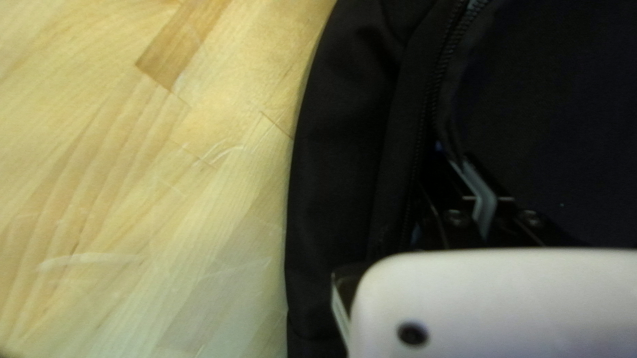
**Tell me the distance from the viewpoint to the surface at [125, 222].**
About 0.154 meters

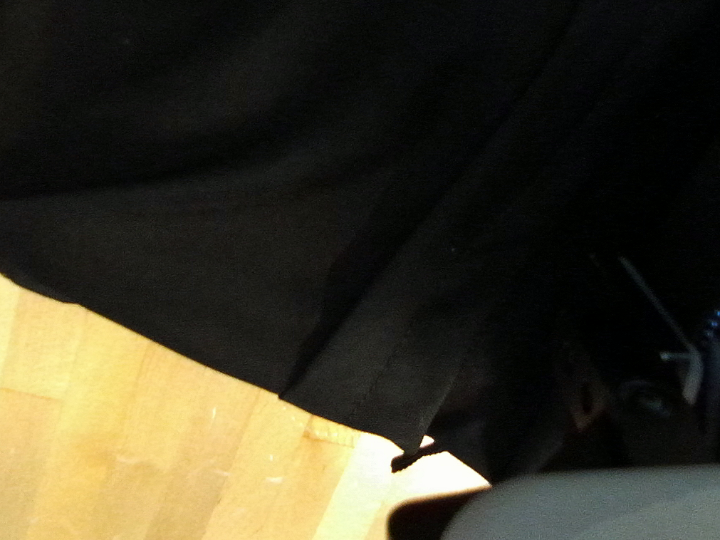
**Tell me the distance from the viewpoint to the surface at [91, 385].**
About 0.340 meters

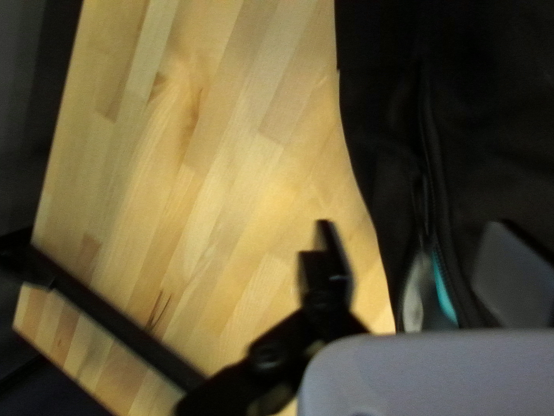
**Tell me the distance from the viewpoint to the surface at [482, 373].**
About 0.074 meters

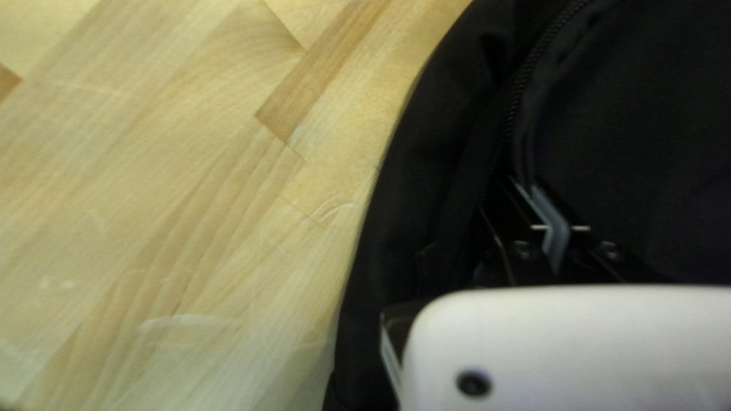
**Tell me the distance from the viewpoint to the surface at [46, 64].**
About 0.115 meters

